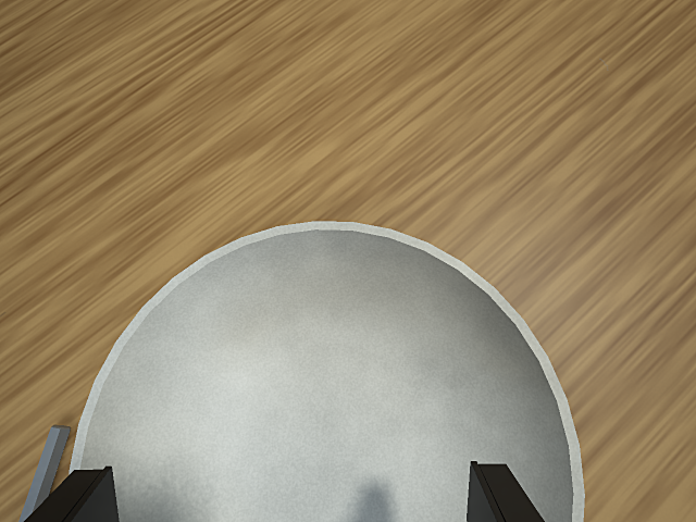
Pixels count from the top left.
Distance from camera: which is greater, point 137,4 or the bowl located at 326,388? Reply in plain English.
Depth comparison of point 137,4 and the bowl located at 326,388: the farther is point 137,4.
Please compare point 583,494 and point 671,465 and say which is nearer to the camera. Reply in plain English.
Of point 583,494 and point 671,465, the lower depth value goes to point 583,494.
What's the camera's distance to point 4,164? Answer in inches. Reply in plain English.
Relative to the camera, point 4,164 sits at a depth of 7.6 inches.
